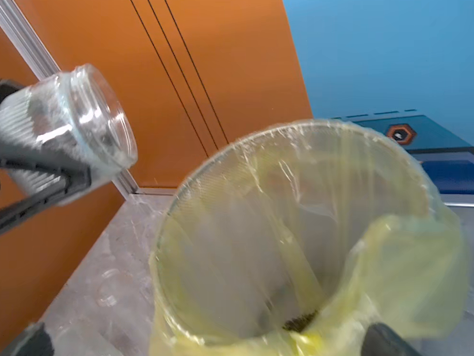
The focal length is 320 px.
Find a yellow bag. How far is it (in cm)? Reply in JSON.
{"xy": [312, 243], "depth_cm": 43.1}
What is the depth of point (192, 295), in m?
0.339
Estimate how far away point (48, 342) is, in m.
0.098
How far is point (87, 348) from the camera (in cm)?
63.5
